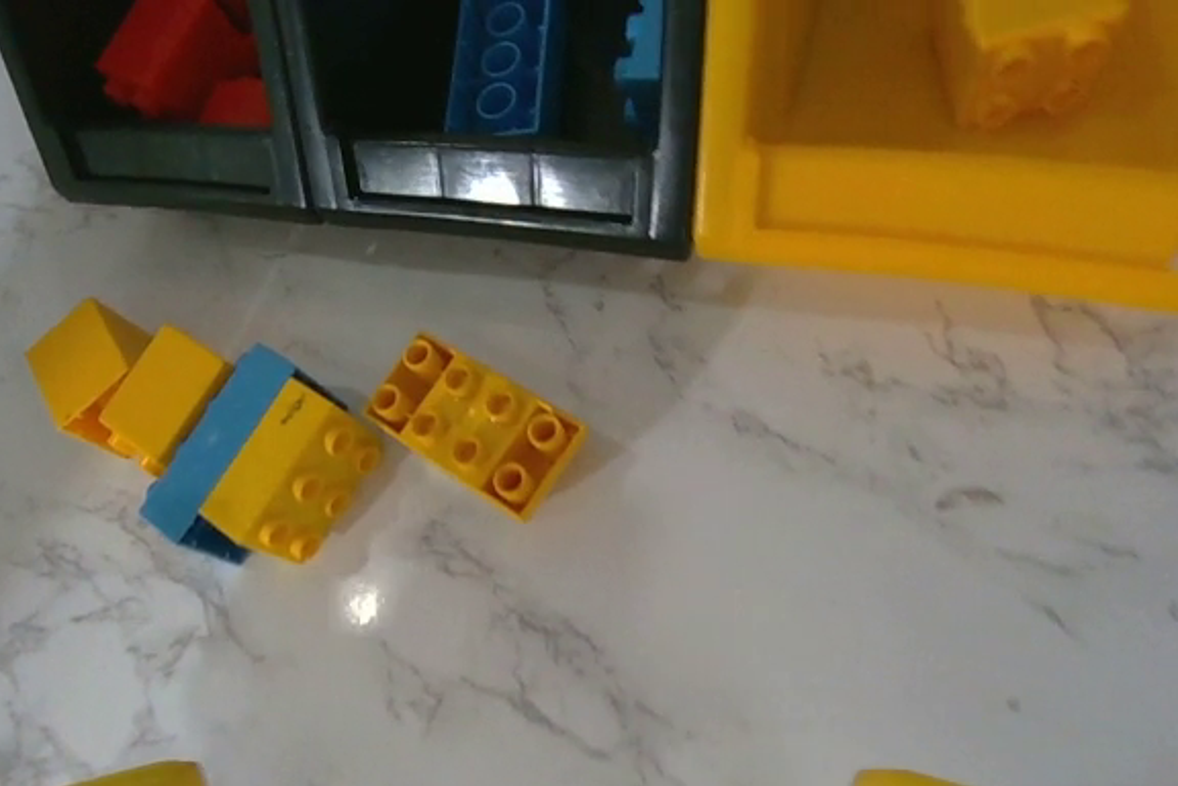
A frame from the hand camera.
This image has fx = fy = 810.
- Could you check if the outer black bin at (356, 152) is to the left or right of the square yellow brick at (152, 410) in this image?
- Right
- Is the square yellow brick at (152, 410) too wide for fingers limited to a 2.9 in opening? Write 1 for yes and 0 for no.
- 0
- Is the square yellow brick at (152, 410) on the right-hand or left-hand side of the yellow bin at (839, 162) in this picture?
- Left
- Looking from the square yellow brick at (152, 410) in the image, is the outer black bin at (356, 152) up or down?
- Up
